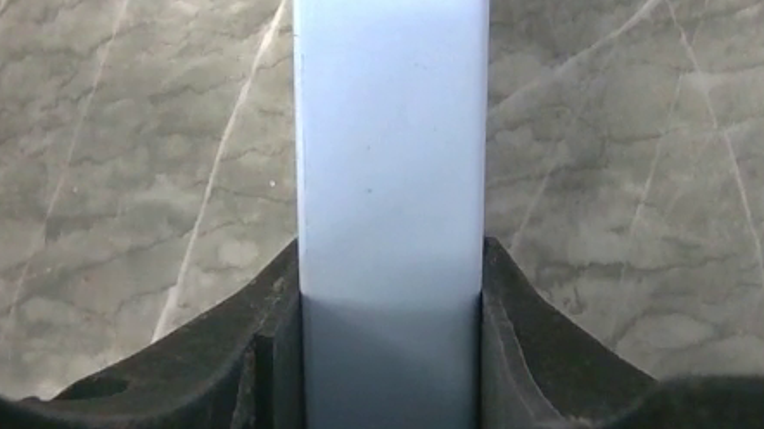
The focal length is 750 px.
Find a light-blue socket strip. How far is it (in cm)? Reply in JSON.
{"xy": [393, 4], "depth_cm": 10.7}
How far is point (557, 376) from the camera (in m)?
0.08
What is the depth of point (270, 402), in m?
0.10
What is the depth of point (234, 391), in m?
0.08
